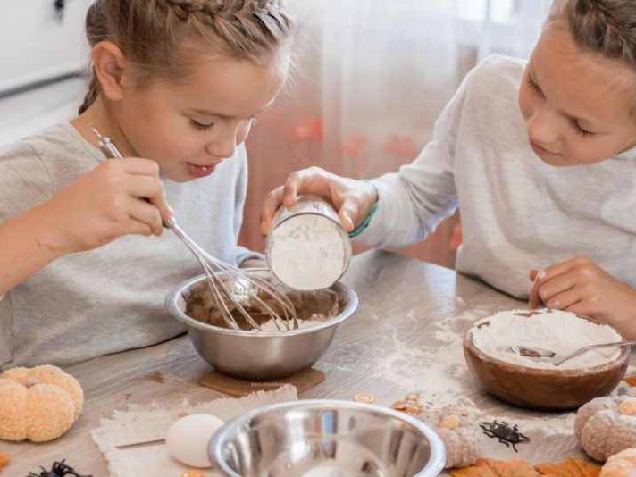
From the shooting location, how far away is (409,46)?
2.23 m

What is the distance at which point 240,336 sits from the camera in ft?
3.16

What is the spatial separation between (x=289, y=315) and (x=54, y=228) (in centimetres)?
39

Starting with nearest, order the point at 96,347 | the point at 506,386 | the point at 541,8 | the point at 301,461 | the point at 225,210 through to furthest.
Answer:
the point at 301,461 → the point at 506,386 → the point at 96,347 → the point at 225,210 → the point at 541,8

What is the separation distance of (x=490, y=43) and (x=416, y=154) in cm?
39

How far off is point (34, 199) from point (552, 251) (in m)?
0.90

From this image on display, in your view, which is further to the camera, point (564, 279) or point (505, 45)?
point (505, 45)

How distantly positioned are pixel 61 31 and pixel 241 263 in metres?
1.35

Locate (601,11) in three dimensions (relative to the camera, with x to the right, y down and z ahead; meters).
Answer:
(0.39, -0.32, 1.06)

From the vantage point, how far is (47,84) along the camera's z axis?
2.37 meters

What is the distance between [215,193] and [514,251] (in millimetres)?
571

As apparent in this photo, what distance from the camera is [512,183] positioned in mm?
1443

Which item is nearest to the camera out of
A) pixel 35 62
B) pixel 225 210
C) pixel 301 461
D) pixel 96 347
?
pixel 301 461

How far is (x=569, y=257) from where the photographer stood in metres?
1.41

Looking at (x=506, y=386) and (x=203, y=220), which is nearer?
(x=506, y=386)

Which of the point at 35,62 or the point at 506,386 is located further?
the point at 35,62

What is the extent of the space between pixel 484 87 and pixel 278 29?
1.78 ft

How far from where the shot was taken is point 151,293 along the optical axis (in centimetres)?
127

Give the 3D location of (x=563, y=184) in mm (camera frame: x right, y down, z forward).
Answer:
(446, -98, 1392)

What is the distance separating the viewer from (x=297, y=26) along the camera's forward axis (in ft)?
3.77

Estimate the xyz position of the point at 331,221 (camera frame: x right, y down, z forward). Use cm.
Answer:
(2, -2, 107)

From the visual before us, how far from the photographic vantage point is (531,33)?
6.48 feet

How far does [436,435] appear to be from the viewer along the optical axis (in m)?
0.78
